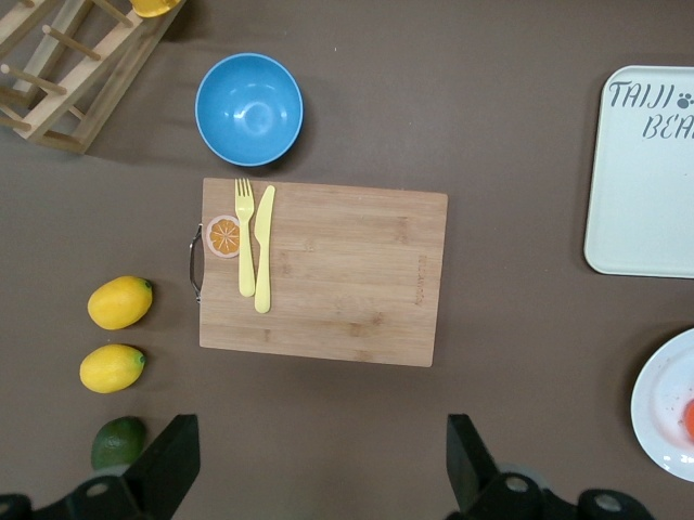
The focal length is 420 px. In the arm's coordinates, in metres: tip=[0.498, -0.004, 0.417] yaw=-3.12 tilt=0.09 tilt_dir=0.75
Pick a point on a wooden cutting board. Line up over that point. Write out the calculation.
Wooden cutting board: at (358, 251)
Going straight down, the gripper lands at: (364, 265)
Offset right in the picture ≈ -0.008 m
Offset up in the picture ≈ 0.018 m
Picture right, in the arm's axes = (cos(yaw), sin(yaw)) = (cos(-3.12), sin(-3.12)) = (-1.000, -0.022)
Picture up, in the arm's axes = (-sin(yaw), cos(yaw)) = (0.022, -1.000)
Move = offset right × picture right + offset up × picture up = -0.008 × (-1.000, -0.022) + 0.018 × (0.022, -1.000) = (0.008, -0.018) m
Target = tip + move = (0.498, -0.004) + (0.008, -0.018) = (0.506, -0.022) m
Distance to move = √(0.008² + (-0.018)²) = 0.01970 m
Lined up already (within 0.02 m)? 0.01970 < 0.02, so yes
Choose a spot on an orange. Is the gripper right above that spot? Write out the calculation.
Orange: at (222, 228)
Going straight down, the gripper lands at: (364, 265)
Offset right in the picture ≈ -0.190 m
Offset up in the picture ≈ 0.054 m
Picture right, in the arm's axes = (cos(yaw), sin(yaw)) = (cos(-3.12), sin(-3.12)) = (-1.000, -0.022)
Picture up, in the arm's axes = (-sin(yaw), cos(yaw)) = (0.022, -1.000)
Move = offset right × picture right + offset up × picture up = -0.190 × (-1.000, -0.022) + 0.054 × (0.022, -1.000) = (0.191, -0.050) m
Target = tip + move = (0.498, -0.004) + (0.191, -0.050) = (0.689, -0.054) m
Distance to move = √(0.191² + (-0.050)²) = 0.197 m
Lined up (within 0.02 m)? 0.197 ≥ 0.02, so no
